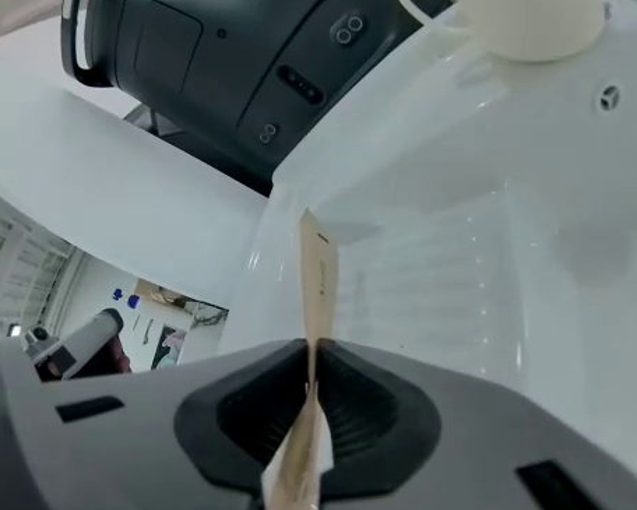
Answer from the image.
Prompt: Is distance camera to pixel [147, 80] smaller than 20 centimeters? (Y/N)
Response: N

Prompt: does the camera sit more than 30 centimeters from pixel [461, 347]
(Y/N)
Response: N

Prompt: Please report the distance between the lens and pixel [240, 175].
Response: 47.7 centimeters

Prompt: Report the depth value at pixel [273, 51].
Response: 23.8 centimeters

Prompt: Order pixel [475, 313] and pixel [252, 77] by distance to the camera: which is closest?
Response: pixel [475, 313]

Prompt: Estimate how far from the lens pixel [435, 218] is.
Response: 16.1 centimeters

